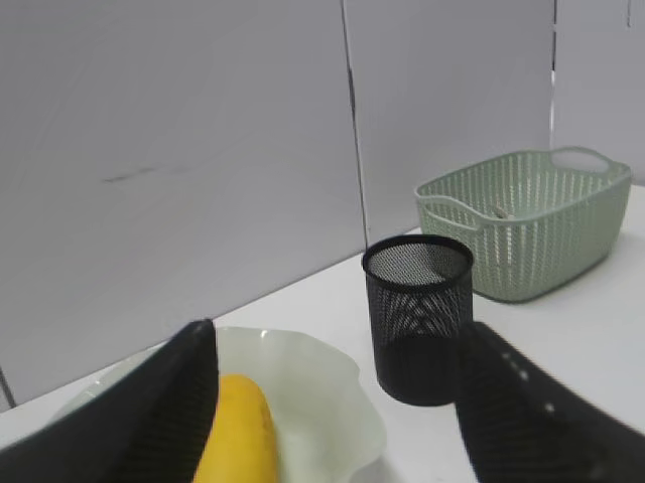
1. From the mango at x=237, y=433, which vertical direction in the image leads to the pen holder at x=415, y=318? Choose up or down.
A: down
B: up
B
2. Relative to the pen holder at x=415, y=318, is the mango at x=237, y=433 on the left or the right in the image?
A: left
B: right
A
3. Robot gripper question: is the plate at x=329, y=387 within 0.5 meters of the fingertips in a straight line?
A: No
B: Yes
B
